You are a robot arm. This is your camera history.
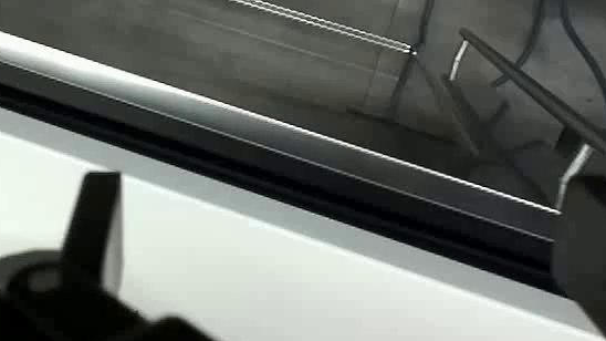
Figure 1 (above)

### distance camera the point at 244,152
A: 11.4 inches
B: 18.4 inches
B

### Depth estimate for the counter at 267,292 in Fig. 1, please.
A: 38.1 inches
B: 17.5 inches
B

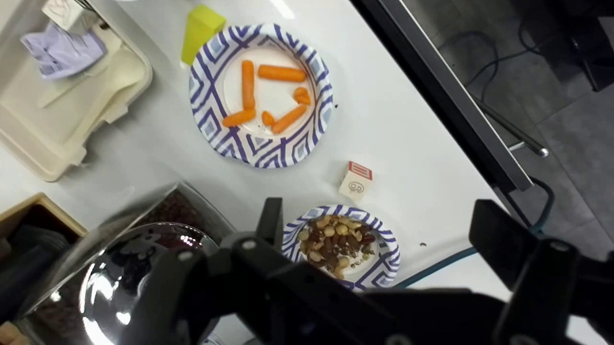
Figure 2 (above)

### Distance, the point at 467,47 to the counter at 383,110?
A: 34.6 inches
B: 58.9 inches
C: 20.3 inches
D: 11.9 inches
A

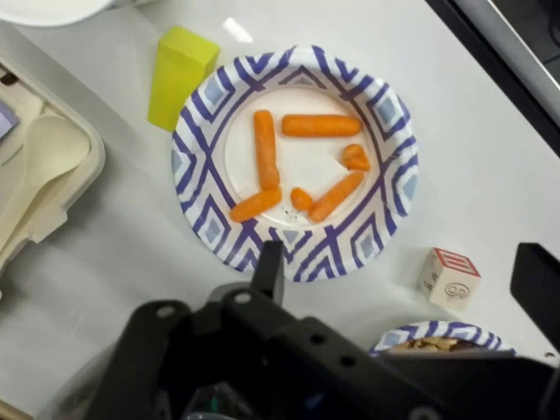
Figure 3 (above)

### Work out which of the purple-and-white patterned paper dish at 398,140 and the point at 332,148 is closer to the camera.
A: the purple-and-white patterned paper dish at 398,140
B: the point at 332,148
A

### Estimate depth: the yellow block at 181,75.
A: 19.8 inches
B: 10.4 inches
B

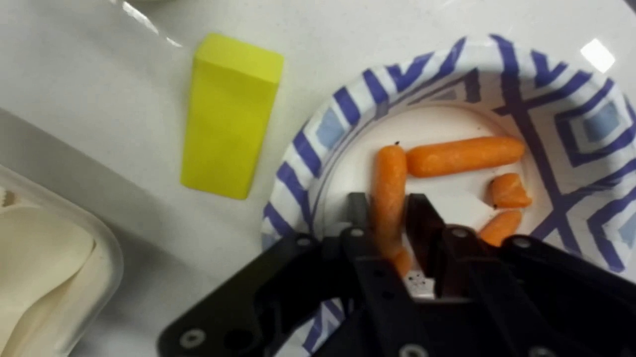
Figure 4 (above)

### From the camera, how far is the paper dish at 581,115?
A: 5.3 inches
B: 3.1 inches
A

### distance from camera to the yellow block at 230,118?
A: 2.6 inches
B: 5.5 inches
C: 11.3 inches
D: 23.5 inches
B

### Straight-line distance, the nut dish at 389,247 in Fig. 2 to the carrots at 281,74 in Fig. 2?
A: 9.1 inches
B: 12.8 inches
A

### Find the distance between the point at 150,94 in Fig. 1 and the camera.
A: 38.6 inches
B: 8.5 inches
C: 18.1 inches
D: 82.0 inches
C

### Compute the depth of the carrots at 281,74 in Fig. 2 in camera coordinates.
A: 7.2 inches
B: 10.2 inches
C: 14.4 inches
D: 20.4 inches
C

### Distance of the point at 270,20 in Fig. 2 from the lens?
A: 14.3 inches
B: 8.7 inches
A

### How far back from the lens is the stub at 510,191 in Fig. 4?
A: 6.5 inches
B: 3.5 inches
A

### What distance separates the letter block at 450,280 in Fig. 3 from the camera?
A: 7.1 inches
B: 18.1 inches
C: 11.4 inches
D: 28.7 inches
C

